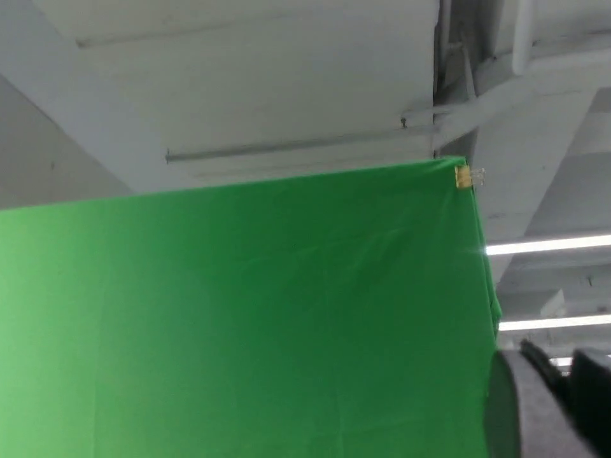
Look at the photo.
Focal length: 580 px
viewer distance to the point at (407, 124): 10.8 feet
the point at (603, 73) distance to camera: 9.2 feet
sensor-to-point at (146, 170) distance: 13.7 feet
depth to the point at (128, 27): 8.5 feet
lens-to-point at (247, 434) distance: 2.4 feet
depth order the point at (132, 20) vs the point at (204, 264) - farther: The point at (132, 20)
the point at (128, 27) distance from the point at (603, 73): 7.4 feet
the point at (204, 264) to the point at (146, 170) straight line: 11.5 feet
